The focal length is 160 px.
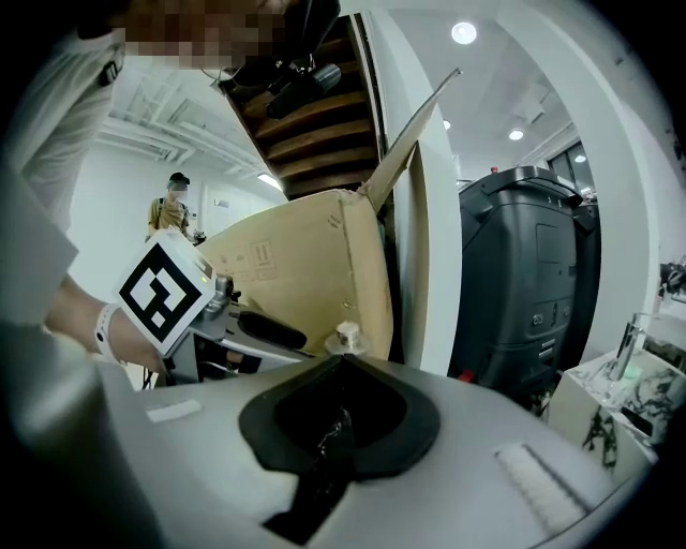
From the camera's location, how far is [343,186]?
1863 mm

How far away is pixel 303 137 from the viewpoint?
1.372 metres

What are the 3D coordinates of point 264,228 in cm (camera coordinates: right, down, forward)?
(-13.0, -7.3, 24.9)

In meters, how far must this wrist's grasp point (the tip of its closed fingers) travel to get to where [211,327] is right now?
0.102

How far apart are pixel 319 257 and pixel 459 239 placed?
14.87 inches

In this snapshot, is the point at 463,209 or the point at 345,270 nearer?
the point at 345,270

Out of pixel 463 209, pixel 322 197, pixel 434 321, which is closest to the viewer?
pixel 322 197

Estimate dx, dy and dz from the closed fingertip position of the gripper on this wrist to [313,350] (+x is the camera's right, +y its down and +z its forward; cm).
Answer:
(-5.0, 9.6, 18.7)

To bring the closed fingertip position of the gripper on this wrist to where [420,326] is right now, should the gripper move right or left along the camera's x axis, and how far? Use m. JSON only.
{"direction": "right", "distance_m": 0.269}

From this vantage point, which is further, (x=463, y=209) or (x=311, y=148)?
(x=311, y=148)

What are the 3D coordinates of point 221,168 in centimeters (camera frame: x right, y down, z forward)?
(-206.7, -177.5, 209.9)

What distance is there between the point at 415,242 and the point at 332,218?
50.3cm

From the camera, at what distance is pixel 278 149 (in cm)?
147.4

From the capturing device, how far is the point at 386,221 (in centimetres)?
216.3

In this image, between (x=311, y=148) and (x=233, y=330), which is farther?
(x=311, y=148)

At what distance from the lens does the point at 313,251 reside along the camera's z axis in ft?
0.768

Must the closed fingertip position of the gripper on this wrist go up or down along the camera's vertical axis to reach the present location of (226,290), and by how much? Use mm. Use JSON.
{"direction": "up", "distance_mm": 35}

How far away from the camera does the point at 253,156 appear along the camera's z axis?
1925 mm

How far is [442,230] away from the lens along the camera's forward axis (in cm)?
38.6

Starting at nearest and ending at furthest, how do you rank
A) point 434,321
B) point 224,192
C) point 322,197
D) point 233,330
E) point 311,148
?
point 233,330, point 322,197, point 434,321, point 311,148, point 224,192

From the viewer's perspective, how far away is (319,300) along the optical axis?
0.839 feet

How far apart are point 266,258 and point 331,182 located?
6.219 feet

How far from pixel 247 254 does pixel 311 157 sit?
6.083 feet

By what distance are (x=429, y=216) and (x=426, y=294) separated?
221 millimetres

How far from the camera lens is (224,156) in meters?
1.767

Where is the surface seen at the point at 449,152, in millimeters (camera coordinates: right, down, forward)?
(298, -336, 343)

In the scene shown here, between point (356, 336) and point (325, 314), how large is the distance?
71mm
